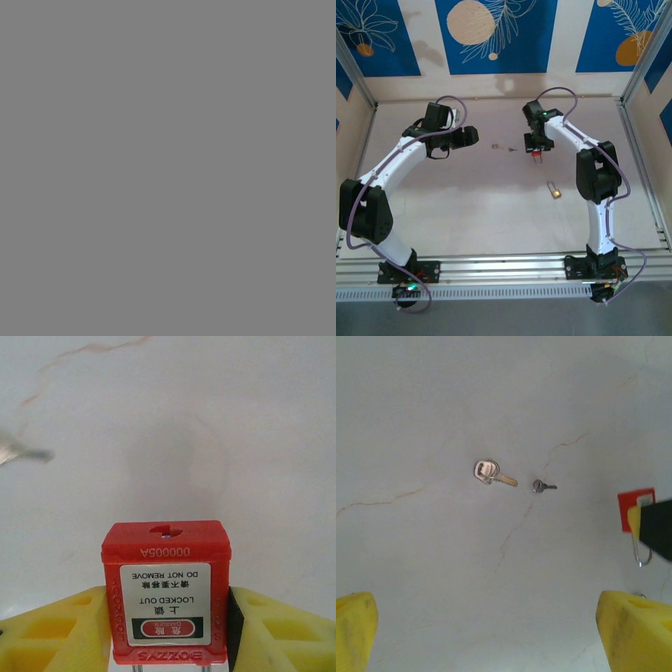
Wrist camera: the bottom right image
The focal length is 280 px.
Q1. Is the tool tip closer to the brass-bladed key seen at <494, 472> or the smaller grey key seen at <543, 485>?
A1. My pick is the brass-bladed key.

